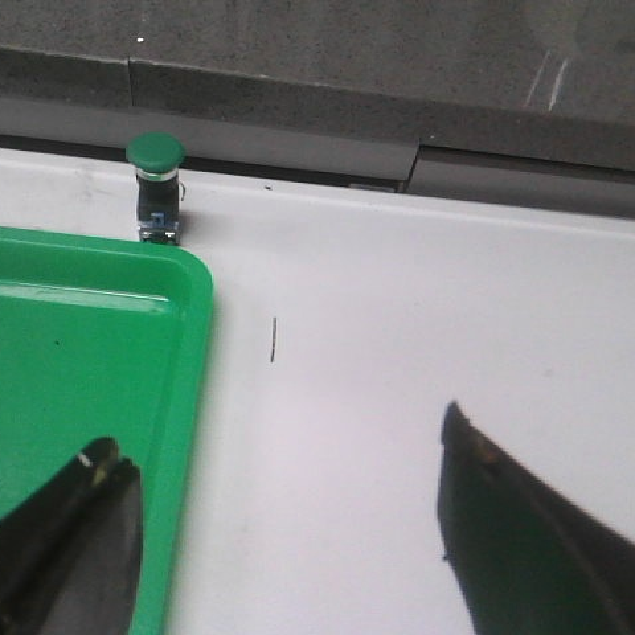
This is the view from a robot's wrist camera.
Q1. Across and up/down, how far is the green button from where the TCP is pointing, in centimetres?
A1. 8 cm left, 1 cm up

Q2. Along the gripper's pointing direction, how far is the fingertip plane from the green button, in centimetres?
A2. 35 cm

